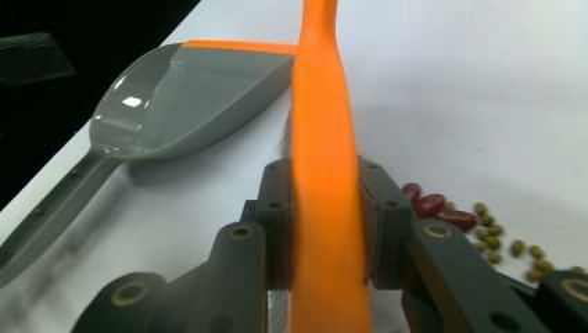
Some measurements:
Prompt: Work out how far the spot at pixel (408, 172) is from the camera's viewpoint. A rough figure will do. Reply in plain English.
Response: Roughly 6 in from the viewpoint.

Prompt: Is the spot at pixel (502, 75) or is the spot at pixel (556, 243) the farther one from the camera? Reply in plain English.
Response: The spot at pixel (502, 75), I'd say.

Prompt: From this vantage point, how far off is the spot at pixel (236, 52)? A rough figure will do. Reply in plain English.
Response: Close to 10 in.

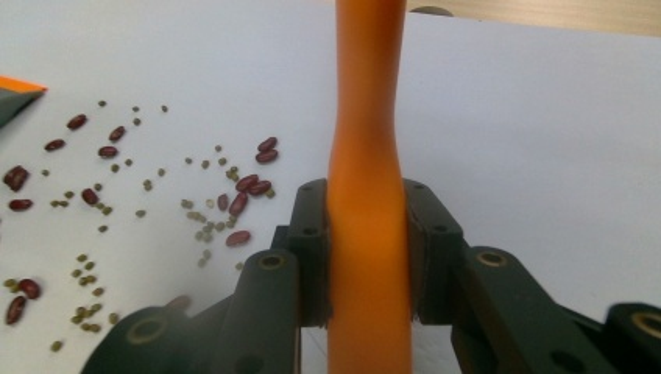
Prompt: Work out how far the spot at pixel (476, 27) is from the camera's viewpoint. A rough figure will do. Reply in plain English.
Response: Roughly 11 in from the viewpoint.

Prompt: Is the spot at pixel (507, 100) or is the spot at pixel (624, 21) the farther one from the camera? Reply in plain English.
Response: The spot at pixel (624, 21), I'd say.

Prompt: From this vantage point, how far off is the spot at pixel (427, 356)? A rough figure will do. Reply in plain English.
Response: Close to 6 in.

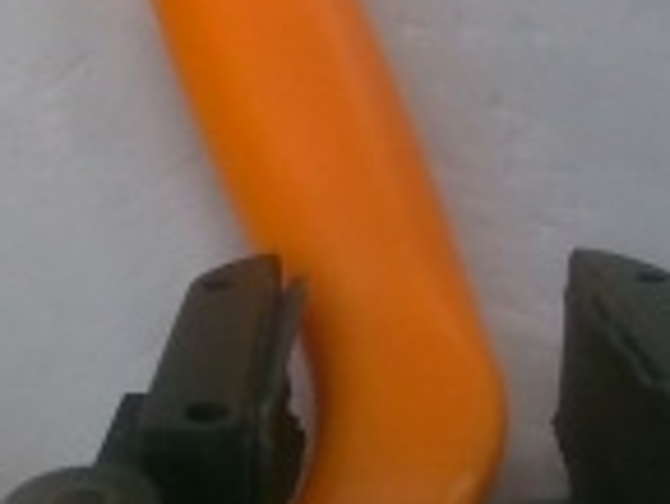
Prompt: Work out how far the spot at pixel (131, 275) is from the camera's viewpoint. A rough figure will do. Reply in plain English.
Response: Roughly 5 in from the viewpoint.

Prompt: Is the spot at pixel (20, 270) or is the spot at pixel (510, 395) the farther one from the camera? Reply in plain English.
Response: The spot at pixel (20, 270), I'd say.

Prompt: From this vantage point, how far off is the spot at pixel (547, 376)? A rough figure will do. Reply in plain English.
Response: Close to 4 in.

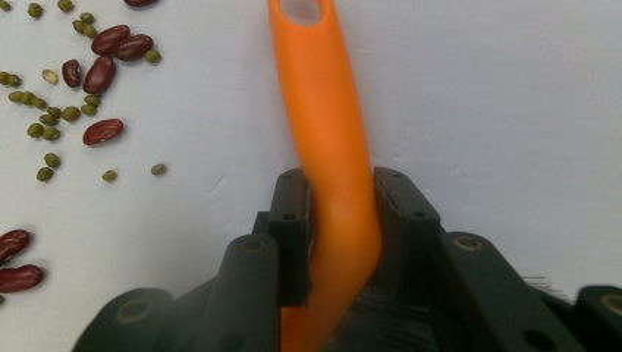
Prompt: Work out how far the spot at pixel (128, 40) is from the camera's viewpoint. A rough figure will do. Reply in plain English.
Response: Roughly 5 in from the viewpoint.

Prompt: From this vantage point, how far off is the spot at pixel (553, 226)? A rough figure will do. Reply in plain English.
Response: Close to 4 in.

